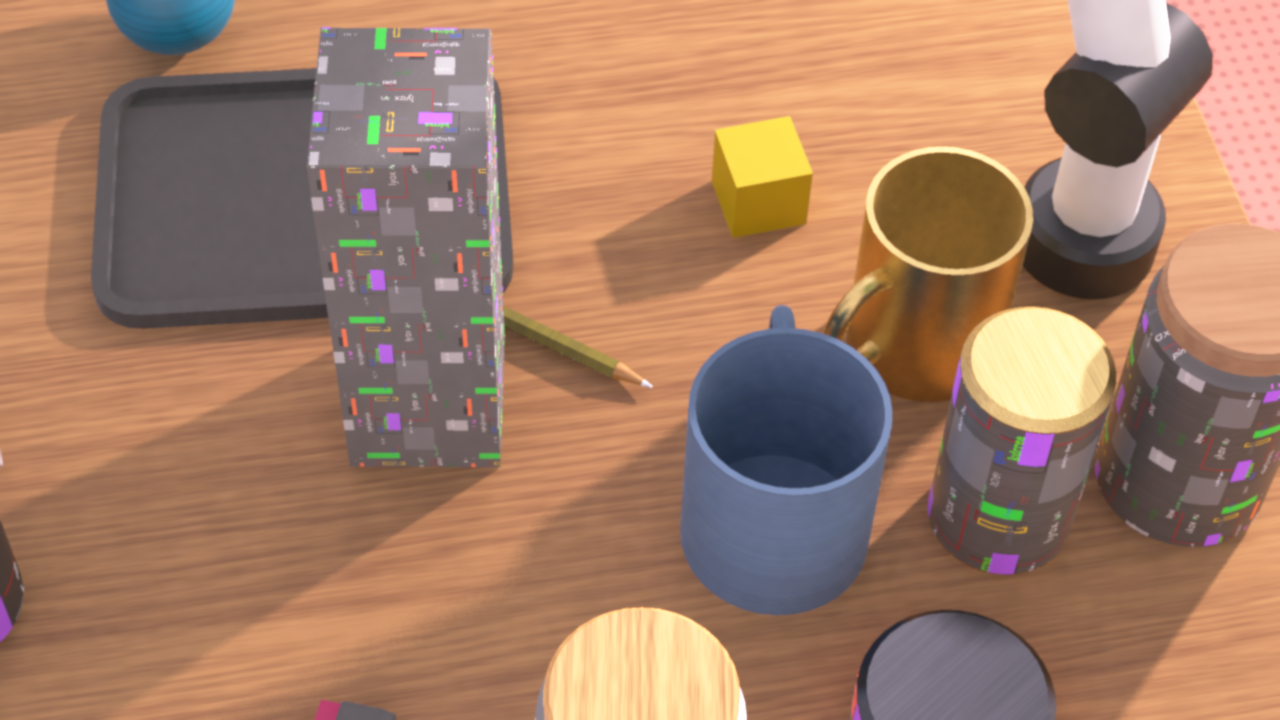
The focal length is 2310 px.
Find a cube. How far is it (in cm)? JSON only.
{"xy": [761, 176], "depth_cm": 114.2}
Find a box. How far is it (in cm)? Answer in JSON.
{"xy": [411, 242], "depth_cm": 94.9}
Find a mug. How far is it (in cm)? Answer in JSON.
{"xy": [783, 438], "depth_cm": 107.4}
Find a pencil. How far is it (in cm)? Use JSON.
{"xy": [570, 347], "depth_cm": 111.4}
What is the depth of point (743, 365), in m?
1.021
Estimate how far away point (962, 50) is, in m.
1.250
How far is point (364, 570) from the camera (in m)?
1.049
